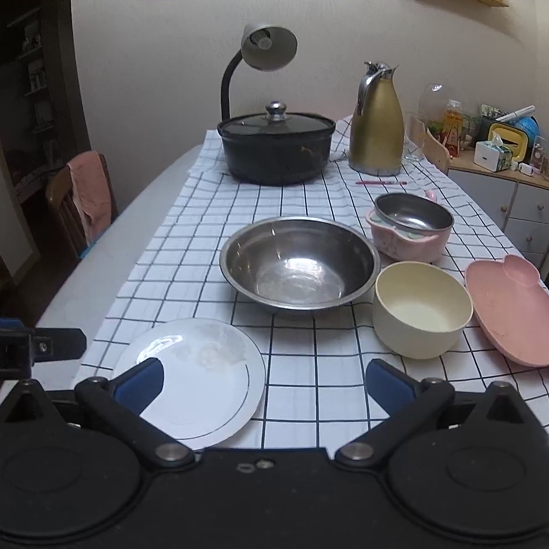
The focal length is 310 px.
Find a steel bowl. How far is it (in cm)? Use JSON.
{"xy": [289, 264], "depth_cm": 42.0}
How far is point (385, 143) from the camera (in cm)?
64.7
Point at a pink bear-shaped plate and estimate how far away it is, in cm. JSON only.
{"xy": [517, 315], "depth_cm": 32.4}
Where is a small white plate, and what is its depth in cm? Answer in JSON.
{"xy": [210, 395], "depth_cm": 27.7}
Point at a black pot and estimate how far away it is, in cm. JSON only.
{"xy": [275, 147], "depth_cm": 57.1}
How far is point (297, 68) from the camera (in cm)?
86.0
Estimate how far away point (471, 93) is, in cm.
80.9
